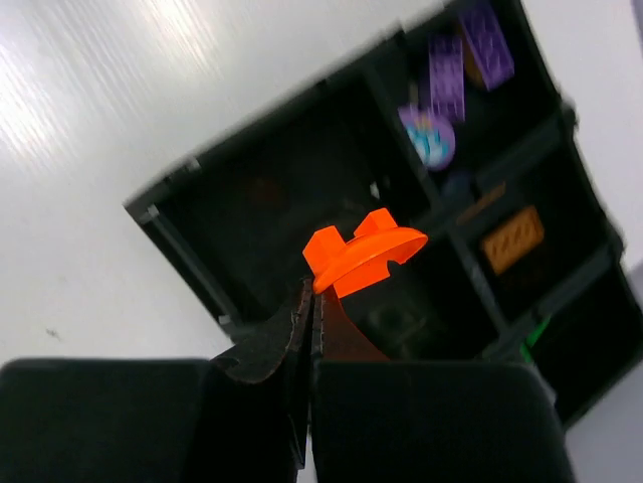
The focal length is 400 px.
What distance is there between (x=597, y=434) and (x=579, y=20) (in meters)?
0.388

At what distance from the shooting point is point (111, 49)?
0.268 meters

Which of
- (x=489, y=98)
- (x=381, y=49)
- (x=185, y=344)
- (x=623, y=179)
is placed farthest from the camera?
(x=623, y=179)

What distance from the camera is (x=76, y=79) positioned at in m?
0.265

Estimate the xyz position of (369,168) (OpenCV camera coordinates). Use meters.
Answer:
(0.033, -0.059, 0.329)

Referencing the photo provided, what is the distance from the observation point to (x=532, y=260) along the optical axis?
369 mm

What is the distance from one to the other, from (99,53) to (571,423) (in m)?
0.481

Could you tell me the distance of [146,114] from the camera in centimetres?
28.1

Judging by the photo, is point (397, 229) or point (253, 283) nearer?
point (397, 229)

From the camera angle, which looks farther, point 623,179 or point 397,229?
point 623,179

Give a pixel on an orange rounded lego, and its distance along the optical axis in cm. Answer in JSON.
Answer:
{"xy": [364, 258], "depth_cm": 12.7}

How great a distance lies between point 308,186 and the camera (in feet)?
1.054

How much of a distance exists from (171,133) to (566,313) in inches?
16.79

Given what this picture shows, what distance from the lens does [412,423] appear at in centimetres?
3.0

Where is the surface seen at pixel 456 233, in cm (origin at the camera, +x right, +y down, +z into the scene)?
(8.9, -0.4, 27.5)

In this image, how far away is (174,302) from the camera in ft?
1.012

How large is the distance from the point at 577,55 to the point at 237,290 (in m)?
0.391

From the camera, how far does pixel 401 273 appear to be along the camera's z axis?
1.173ft

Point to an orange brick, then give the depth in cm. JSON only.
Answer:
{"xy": [512, 238], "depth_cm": 37.9}
